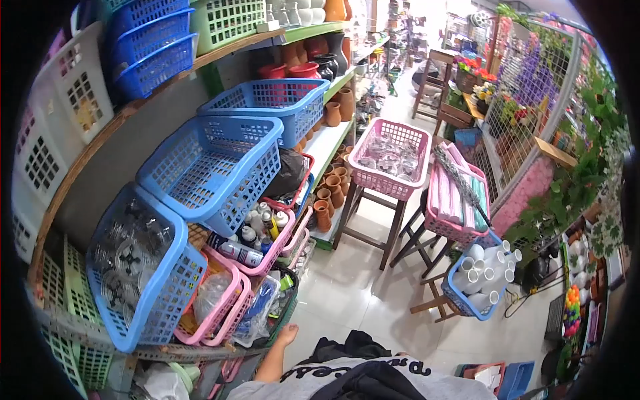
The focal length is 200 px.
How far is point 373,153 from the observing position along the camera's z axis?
3.080 ft

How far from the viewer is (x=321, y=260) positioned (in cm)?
146.9

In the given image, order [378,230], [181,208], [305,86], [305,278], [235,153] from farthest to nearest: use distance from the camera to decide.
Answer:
[378,230] > [305,278] > [305,86] > [235,153] > [181,208]

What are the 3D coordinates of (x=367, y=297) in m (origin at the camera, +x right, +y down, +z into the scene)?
(0.293, 0.687, 1.273)

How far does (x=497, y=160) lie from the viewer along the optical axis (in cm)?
102.4

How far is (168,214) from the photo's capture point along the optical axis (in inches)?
11.67

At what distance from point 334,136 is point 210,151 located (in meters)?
0.91

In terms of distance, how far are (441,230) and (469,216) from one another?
14.5cm

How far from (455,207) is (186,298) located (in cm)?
90.5

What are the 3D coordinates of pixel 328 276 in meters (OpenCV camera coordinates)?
(0.027, 0.574, 1.430)

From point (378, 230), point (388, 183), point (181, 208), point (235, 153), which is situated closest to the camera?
point (181, 208)

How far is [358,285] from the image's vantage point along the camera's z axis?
1.34 m

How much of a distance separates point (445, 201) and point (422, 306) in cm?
79.3

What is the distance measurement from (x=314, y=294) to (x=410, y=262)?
74.7cm

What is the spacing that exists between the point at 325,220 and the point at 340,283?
1.575 ft

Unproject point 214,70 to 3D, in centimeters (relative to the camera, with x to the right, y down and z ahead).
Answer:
(-46.9, -54.6, 65.3)

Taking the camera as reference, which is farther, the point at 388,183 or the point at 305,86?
the point at 388,183

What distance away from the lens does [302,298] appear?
133.2cm

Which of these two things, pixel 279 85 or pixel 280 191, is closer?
pixel 279 85

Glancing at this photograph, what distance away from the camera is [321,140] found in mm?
1318

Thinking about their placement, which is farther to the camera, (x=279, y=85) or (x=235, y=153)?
(x=279, y=85)

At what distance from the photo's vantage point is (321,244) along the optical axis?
1466 mm

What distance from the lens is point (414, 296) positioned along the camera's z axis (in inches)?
47.28
